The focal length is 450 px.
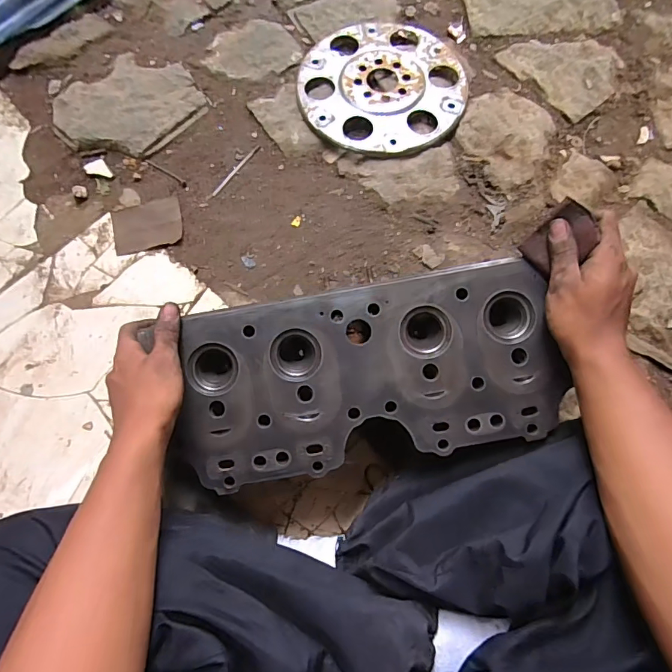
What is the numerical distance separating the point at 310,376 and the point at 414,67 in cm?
54.5

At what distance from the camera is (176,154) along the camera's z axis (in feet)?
2.23

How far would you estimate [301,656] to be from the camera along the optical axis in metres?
0.33

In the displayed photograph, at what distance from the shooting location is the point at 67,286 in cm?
61.9

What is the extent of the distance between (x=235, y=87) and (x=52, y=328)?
0.46m

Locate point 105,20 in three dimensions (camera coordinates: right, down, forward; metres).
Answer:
(-0.375, -0.514, 0.727)

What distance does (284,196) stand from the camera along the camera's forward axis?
662 millimetres

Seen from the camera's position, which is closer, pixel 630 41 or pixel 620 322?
pixel 620 322

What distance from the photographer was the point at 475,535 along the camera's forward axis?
0.38 metres

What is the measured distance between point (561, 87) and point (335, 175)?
1.285 ft

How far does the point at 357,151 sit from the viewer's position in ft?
2.18

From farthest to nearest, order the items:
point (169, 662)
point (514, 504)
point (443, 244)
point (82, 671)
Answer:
point (443, 244), point (514, 504), point (169, 662), point (82, 671)

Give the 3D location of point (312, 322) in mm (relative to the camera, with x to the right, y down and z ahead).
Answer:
(-23, -13, 436)

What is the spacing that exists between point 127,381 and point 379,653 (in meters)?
0.30

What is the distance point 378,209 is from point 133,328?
376 mm

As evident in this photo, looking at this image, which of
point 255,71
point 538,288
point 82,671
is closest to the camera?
point 82,671

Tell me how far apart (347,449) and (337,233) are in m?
0.30

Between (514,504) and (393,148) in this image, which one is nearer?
(514,504)

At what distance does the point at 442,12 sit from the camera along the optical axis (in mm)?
757

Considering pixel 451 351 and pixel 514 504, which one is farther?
pixel 451 351

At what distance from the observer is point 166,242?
636 millimetres

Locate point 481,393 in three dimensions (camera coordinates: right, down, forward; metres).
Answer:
(0.142, 0.055, 0.434)

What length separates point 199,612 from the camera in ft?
1.05
